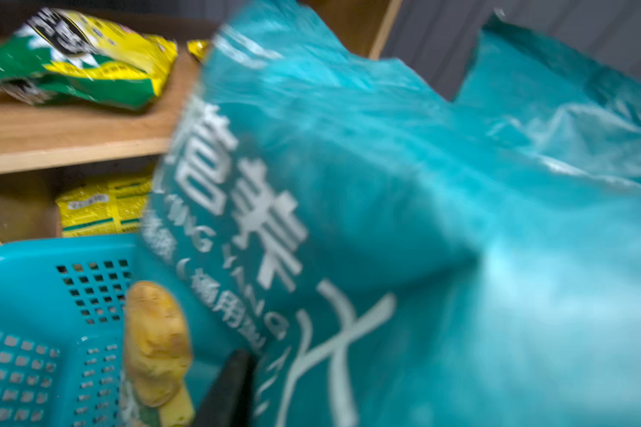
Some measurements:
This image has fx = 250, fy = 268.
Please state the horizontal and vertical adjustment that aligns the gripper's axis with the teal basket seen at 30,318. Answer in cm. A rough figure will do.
21 cm left, 7 cm down
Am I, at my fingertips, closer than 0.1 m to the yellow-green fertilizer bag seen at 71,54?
No
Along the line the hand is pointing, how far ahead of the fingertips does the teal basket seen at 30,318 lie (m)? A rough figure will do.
Around 0.08 m
